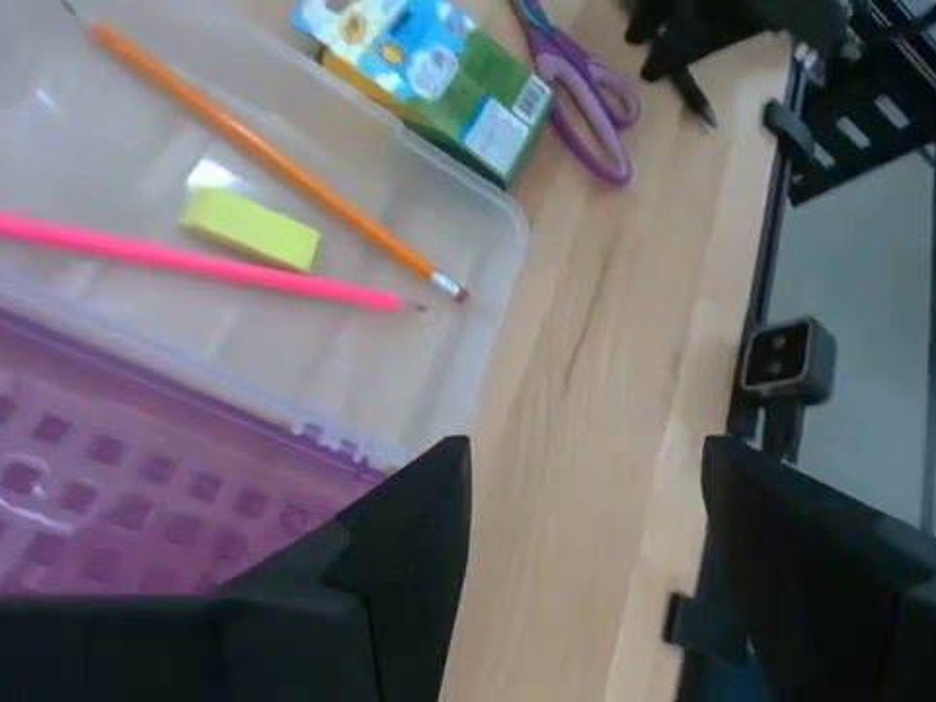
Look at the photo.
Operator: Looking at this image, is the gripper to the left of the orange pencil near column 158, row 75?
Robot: No
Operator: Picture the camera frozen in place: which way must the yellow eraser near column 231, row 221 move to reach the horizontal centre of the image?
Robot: Right
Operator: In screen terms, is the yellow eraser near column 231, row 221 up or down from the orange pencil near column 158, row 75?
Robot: Down
